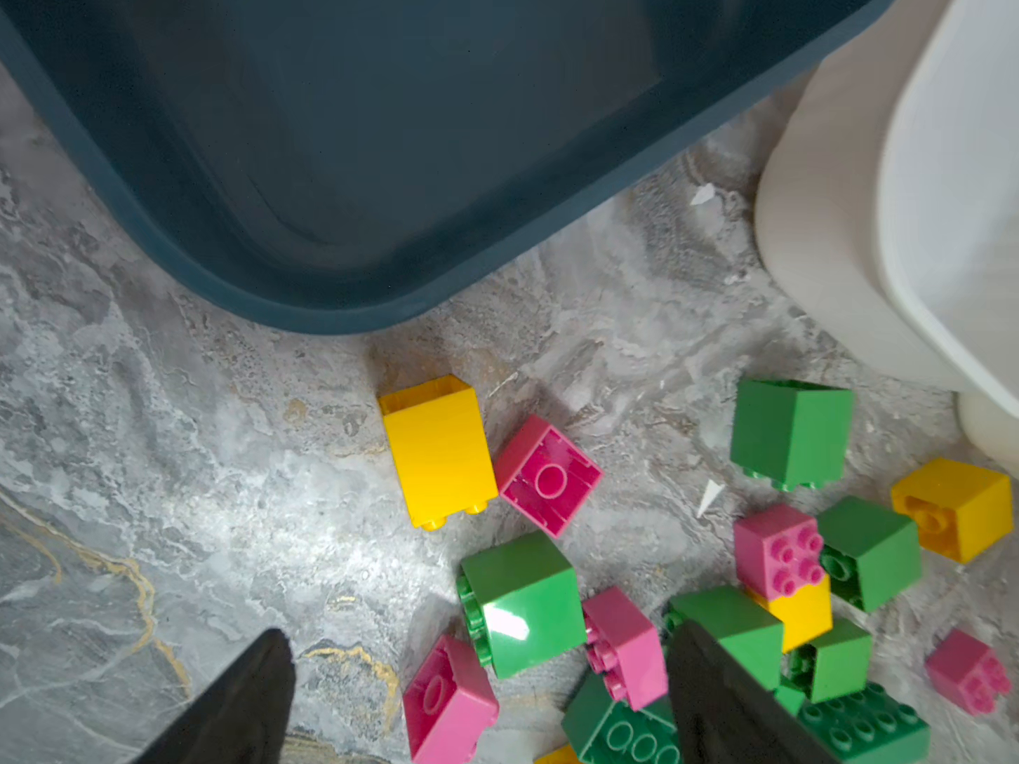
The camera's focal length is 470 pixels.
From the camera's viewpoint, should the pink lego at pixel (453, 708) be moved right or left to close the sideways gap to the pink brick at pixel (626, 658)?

Right

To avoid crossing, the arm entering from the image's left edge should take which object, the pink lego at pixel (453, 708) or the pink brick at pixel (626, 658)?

The pink lego

